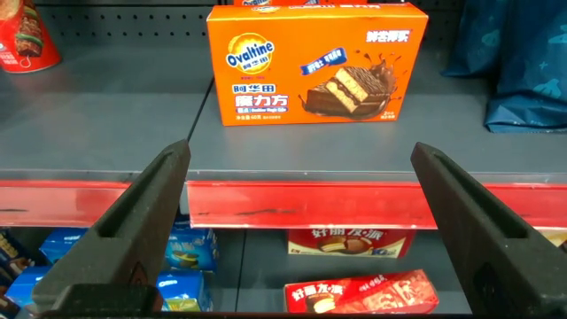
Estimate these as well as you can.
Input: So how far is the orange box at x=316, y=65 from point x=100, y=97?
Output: 26.2 centimeters.
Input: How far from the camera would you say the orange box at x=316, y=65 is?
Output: 30.3 centimeters.
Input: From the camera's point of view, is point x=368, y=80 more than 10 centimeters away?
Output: Yes.
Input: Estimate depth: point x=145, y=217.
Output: 8.2 centimeters.
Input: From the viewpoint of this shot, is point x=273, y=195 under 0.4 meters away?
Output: Yes.
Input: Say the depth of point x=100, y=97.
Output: 35.0 centimeters.
